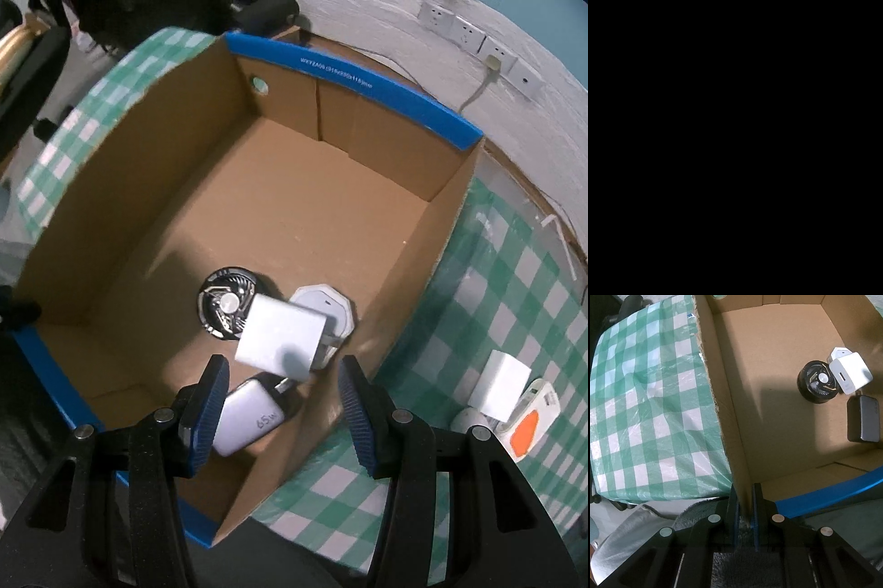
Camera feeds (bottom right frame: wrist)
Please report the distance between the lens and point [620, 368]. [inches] 9.2 inches or so.
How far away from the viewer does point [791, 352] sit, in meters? Around 0.207 meters.
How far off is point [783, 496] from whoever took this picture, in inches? About 5.3 inches.
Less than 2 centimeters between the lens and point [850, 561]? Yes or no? No
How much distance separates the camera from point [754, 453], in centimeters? Depth: 21.1 centimeters.
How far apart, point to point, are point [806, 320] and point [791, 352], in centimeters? Roughly 9.0 centimeters in a straight line.
